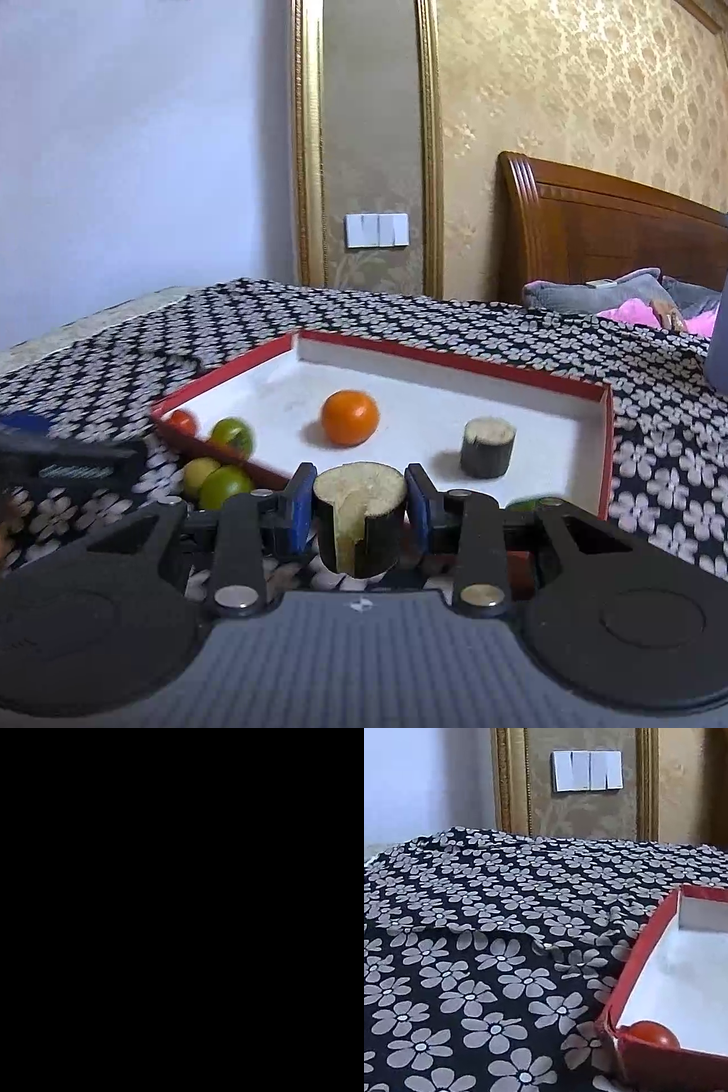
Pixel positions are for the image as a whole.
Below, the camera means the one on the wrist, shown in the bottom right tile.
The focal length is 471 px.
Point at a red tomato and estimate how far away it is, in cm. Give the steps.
Pixel: (652, 1033)
Edges: (629, 1026), (677, 1040)
Span in the image = √((677 - 629)² + (1040 - 1026)²) = 50 px
True span ≈ 2.3 cm
Distance = focal length × true span / span in the image = 471 × 2.3 / 50 = 21.7 cm
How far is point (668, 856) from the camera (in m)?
0.584
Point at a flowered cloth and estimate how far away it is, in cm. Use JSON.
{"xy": [438, 989], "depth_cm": 29.8}
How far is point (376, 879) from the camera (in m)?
0.539
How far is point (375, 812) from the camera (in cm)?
87.5
